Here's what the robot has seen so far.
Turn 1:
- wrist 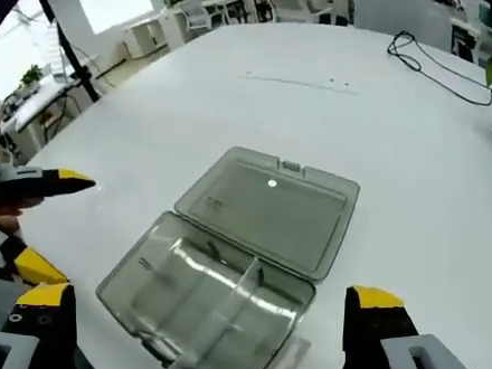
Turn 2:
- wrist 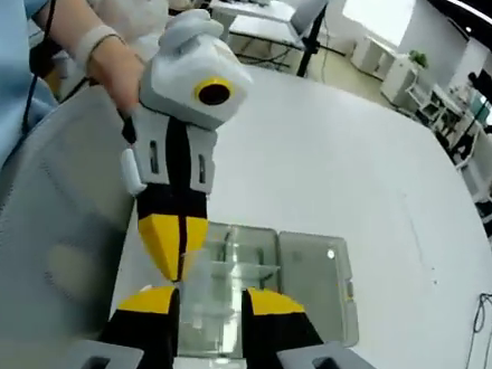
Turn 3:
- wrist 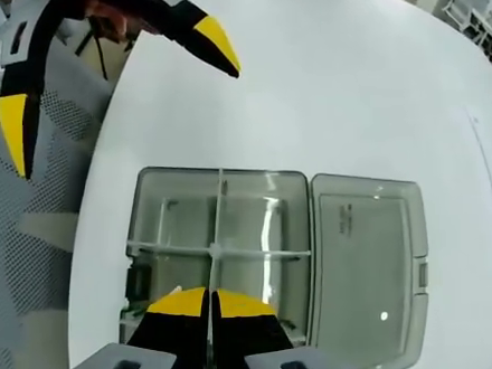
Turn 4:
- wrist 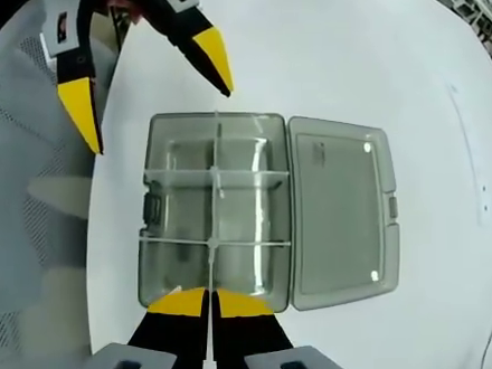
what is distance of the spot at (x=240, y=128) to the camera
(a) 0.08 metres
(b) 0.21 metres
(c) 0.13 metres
b
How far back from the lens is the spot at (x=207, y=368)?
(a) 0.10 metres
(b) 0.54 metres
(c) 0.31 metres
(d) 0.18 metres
d
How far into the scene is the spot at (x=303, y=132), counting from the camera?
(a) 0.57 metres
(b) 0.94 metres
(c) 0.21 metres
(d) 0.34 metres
c
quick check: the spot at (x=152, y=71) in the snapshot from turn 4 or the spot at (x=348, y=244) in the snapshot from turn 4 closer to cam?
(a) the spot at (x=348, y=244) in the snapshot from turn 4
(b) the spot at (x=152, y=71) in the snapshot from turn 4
a
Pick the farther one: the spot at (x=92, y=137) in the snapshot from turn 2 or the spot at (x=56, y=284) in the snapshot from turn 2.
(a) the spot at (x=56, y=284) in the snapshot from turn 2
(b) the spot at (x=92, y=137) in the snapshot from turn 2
b
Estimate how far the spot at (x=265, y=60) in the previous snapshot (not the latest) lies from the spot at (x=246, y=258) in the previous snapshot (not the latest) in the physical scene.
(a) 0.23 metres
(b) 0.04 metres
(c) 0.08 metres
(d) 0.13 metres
a
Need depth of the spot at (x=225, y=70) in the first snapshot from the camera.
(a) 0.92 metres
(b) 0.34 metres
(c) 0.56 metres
c
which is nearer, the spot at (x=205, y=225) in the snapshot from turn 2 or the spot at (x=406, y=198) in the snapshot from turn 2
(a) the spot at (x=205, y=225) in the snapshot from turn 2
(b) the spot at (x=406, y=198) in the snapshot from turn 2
a
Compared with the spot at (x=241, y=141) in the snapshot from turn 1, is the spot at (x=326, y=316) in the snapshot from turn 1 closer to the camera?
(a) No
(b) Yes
b
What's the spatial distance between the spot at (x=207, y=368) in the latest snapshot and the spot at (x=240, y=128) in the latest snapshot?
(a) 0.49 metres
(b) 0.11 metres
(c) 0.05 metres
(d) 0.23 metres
d
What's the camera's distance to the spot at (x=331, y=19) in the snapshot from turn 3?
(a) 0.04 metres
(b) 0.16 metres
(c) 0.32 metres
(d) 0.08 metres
c
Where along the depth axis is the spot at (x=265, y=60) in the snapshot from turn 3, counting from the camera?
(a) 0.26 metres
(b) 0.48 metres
a
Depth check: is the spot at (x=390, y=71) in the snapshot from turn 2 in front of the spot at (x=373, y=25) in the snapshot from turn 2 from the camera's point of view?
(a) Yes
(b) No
a
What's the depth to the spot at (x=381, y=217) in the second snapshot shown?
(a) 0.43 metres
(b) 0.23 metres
a
